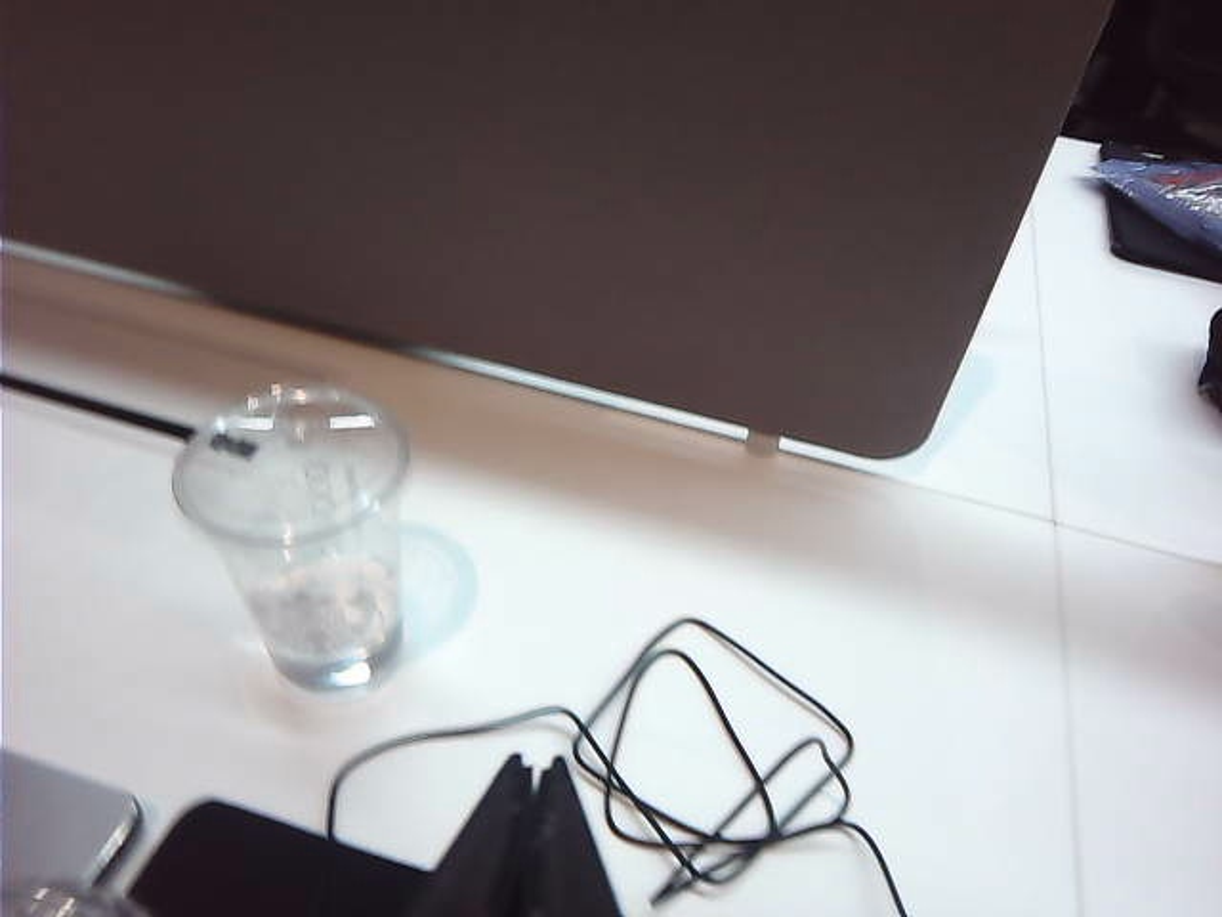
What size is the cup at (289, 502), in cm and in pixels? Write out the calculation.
Real span ≈ 14.6 cm
Endpoints: (284, 674), (293, 386)
Span in the image = sqrt((293 - 284)^2 + (674 - 386)^2) = 288 px
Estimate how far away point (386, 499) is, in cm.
36.8
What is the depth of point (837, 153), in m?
0.437
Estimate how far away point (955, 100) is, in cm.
40.2
